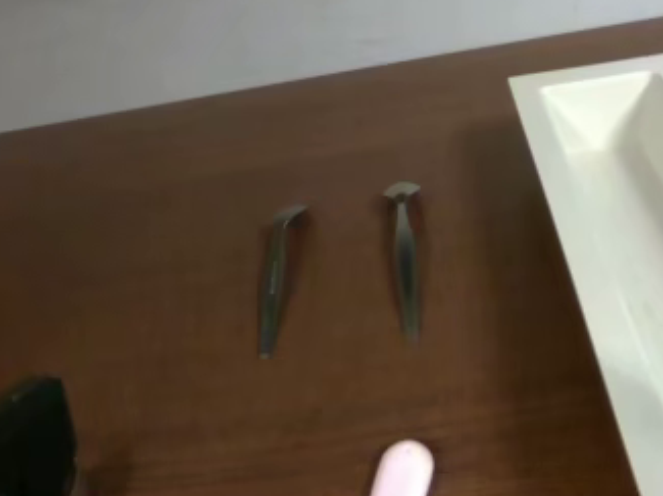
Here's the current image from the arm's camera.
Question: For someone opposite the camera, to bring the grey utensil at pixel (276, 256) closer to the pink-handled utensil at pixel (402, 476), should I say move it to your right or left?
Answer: left

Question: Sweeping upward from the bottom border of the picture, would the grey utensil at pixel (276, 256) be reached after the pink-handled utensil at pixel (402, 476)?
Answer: yes

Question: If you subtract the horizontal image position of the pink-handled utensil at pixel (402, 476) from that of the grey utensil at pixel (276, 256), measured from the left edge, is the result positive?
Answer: no

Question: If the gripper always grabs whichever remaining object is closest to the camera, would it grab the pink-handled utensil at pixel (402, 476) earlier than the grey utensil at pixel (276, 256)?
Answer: yes

